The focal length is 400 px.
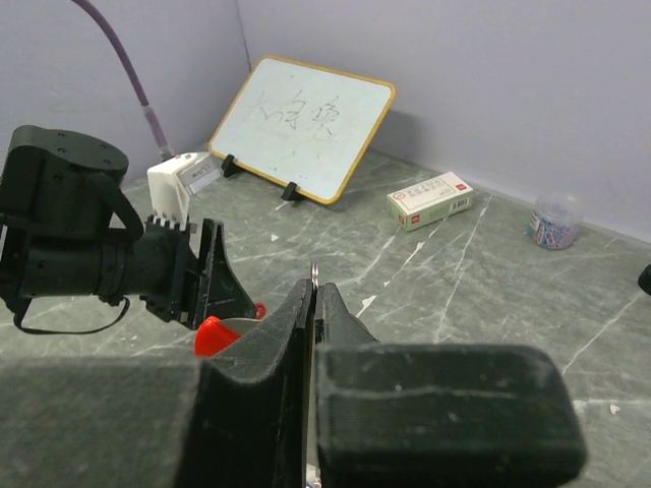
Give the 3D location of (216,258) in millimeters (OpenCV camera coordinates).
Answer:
(-107, 16, 365)

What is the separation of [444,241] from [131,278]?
39.1 cm

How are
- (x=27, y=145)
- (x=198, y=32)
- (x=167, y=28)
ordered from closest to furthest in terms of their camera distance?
(x=27, y=145) < (x=167, y=28) < (x=198, y=32)

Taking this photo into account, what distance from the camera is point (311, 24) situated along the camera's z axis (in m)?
0.696

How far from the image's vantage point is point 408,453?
0.029 m

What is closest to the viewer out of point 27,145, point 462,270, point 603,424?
point 27,145

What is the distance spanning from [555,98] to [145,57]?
0.644 m

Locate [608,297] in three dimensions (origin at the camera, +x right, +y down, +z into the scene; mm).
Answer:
(323, 66, 464)

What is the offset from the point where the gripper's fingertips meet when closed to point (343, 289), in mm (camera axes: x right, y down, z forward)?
(16, 43, 352)

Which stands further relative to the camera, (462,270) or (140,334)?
(462,270)

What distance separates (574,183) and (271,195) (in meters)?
0.454

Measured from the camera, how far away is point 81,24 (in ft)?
1.931

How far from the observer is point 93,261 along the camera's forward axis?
0.985 ft

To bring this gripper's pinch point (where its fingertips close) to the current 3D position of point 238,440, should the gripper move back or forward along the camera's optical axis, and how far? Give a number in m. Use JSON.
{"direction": "back", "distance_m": 0.105}

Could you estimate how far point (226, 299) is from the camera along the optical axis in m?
0.388

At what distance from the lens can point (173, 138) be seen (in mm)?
778

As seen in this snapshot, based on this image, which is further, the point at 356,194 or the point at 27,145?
the point at 356,194

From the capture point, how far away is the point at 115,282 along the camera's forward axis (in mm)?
314

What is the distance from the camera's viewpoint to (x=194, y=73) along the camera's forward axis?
761mm

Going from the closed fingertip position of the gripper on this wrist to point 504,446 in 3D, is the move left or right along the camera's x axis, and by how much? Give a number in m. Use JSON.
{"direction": "right", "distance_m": 0.016}

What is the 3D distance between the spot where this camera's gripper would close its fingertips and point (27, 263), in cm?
24.2

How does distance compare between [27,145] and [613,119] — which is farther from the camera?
[613,119]

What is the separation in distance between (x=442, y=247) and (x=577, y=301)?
0.169 m

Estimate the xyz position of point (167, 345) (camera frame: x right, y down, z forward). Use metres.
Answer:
(-0.191, 0.120, 0.458)

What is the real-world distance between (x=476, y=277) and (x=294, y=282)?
0.756ft

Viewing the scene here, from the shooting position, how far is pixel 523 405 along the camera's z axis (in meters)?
0.031

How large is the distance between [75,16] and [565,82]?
686mm
